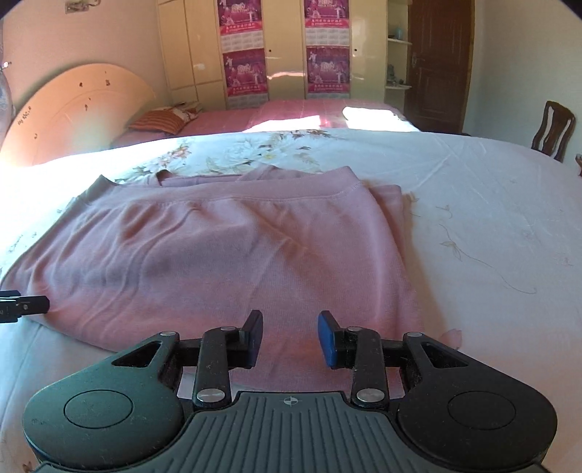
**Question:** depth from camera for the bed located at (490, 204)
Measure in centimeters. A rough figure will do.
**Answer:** 28 centimeters.

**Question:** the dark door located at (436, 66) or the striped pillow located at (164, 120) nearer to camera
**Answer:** The striped pillow.

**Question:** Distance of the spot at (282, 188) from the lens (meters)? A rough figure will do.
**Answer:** 0.32 meters.

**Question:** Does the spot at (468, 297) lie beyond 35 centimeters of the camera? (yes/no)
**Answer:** No.

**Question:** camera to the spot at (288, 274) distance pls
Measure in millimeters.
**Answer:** 222 millimeters.

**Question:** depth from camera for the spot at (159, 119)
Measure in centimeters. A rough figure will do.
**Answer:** 151 centimeters.

